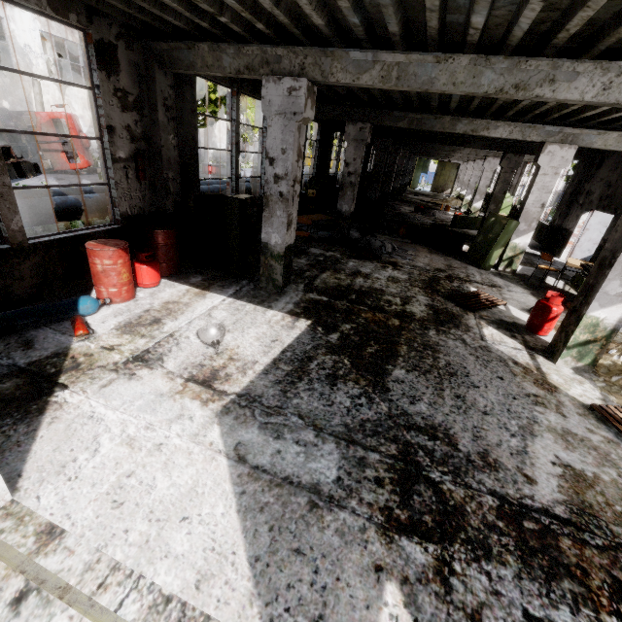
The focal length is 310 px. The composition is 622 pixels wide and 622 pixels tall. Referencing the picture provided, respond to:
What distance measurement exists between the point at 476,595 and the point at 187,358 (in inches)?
158

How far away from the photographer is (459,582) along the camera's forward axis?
2.46 meters

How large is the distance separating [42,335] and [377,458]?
497 centimetres

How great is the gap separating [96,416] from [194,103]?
7393 mm

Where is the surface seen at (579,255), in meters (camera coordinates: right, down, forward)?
(11.63, -2.42, 13.46)

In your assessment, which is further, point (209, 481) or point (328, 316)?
point (328, 316)

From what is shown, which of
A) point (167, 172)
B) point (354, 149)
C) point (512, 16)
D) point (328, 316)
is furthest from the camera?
point (354, 149)

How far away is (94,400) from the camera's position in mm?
3617

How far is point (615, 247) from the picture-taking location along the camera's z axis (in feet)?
15.9

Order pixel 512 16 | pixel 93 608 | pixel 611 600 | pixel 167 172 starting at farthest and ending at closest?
pixel 167 172, pixel 512 16, pixel 611 600, pixel 93 608

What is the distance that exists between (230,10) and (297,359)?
5.44 meters

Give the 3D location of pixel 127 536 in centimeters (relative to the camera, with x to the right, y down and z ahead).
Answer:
(-145, 179, 246)

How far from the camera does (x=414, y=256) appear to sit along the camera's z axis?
1114cm

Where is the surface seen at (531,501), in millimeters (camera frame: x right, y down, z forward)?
(2238, 1932, 3162)

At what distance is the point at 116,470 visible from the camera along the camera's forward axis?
2916mm

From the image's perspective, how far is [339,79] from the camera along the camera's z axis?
5.13 metres

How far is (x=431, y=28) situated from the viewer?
13.6 feet

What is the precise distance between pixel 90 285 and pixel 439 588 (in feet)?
23.1

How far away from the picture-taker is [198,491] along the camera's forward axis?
2.84m

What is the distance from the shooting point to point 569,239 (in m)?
13.5

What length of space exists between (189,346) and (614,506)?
17.9 feet

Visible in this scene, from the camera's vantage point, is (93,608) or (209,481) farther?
(209,481)

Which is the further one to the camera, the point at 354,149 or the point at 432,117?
the point at 354,149
